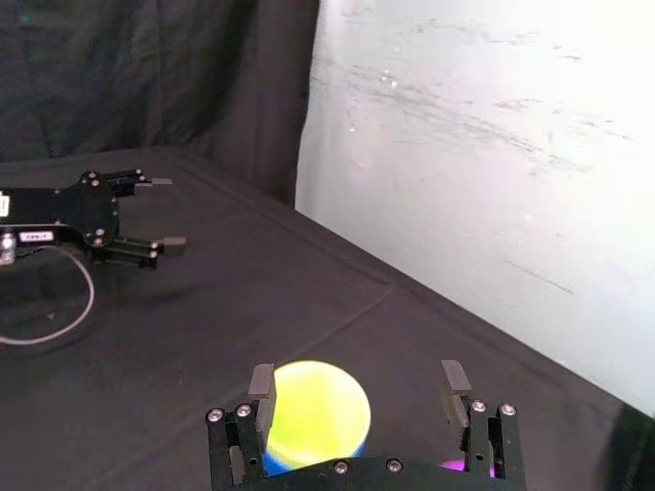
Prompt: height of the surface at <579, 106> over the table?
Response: approximately 21.8 cm

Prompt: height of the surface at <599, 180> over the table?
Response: approximately 13.2 cm

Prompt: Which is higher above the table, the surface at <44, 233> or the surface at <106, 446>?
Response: the surface at <44, 233>

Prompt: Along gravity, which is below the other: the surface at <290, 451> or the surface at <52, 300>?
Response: the surface at <52, 300>

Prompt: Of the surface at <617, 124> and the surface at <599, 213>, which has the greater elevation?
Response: the surface at <617, 124>

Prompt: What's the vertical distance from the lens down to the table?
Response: approximately 28.0 cm

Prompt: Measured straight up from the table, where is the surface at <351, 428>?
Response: approximately 9.5 cm

